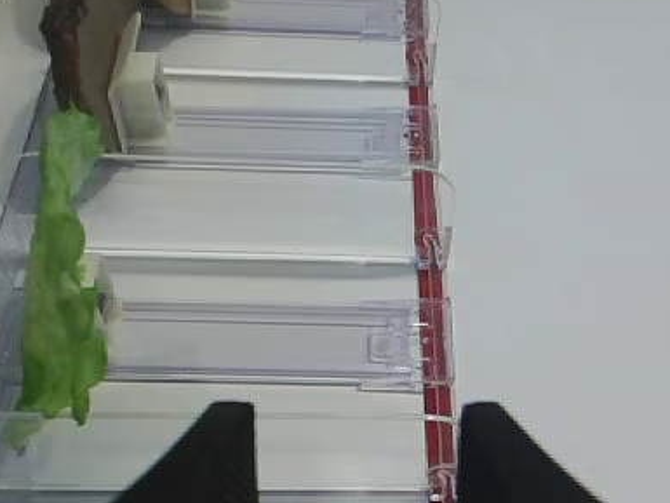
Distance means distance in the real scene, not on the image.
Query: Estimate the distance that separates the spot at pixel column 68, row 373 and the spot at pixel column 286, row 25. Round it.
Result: 27 centimeters
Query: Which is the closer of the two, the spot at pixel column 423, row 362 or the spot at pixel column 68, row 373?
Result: the spot at pixel column 68, row 373
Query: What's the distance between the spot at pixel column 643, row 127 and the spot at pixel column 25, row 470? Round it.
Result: 32 centimeters
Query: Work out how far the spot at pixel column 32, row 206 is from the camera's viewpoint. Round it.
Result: 38 centimeters
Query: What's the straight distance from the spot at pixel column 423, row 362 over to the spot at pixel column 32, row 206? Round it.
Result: 19 centimeters
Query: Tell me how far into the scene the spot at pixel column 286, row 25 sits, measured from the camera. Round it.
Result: 47 centimeters
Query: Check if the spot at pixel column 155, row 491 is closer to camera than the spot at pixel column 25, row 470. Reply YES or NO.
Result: YES
